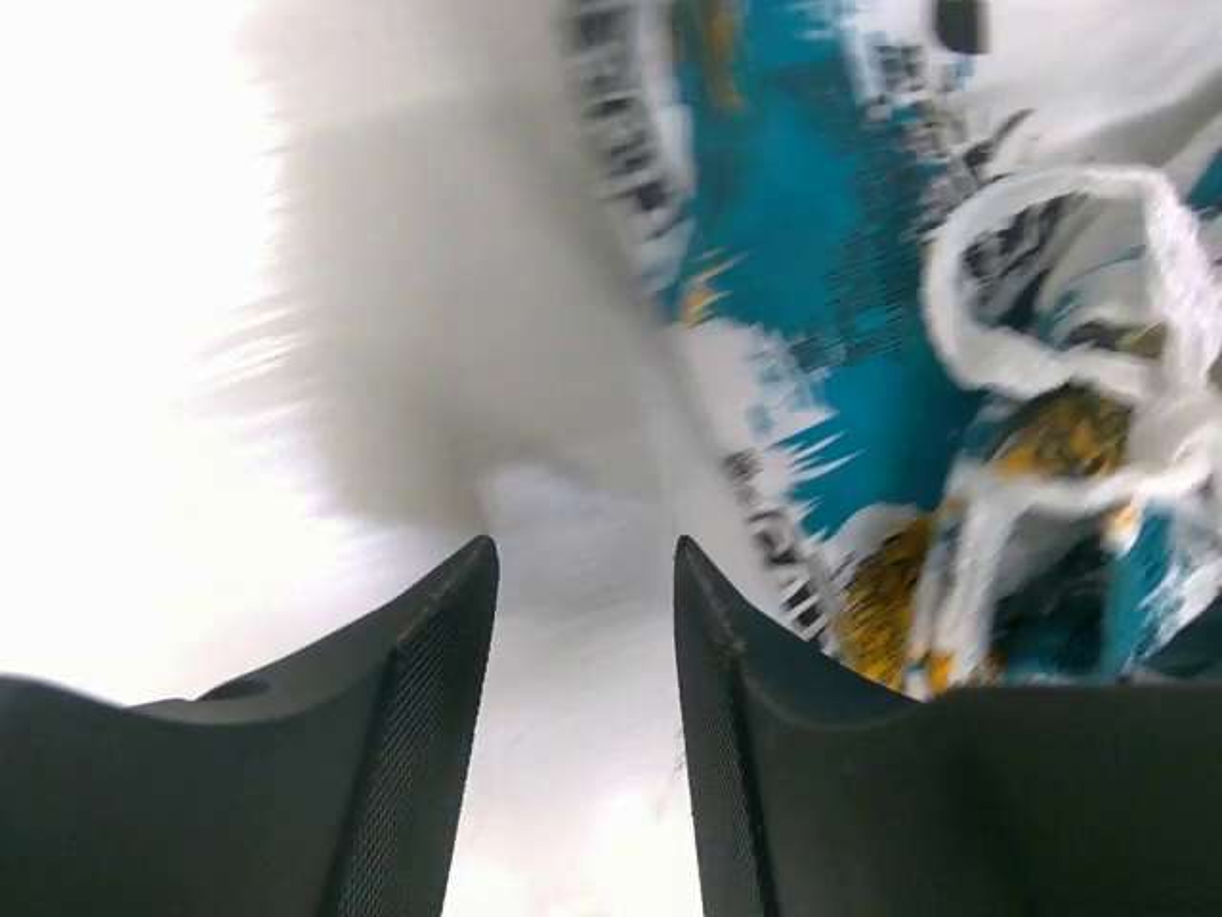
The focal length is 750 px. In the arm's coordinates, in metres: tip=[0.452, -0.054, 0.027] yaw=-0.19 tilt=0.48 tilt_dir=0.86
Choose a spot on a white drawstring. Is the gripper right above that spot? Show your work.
White drawstring: pixel (1186, 287)
Where the gripper would land: (568, 517)
Offset right in the picture ≈ 0.088 m
Offset up in the picture ≈ 0.056 m
Picture right, in the arm's axes = (cos(yaw), sin(yaw)) = (cos(-0.19), sin(-0.19)) = (0.982, -0.189)
Picture up, in the arm's axes = (-sin(yaw), cos(yaw)) = (0.189, 0.982)
Move = offset right * picture right + offset up * picture up = 0.088 * (0.982, -0.189) + 0.056 * (0.189, 0.982) = (0.097, 0.038) m
New position = tip + move = (0.452, -0.054) + (0.097, 0.038) = (0.549, -0.016) m
Distance to move = sqrt(0.097^2 + 0.038^2) = 0.104 m
Lined up (within 0.02 m)? 0.104 >= 0.02, so no
